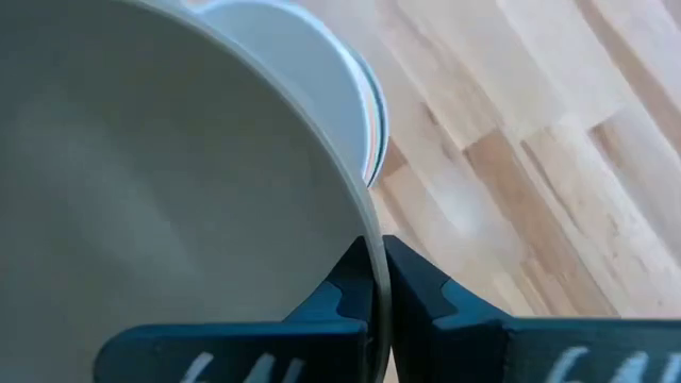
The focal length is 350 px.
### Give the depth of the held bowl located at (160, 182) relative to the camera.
0.123 m

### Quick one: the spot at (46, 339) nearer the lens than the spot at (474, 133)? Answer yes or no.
yes

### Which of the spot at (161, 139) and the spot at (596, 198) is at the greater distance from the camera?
the spot at (596, 198)

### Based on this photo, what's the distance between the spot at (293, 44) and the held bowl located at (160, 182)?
0.111 m

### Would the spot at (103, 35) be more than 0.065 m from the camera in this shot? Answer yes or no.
yes

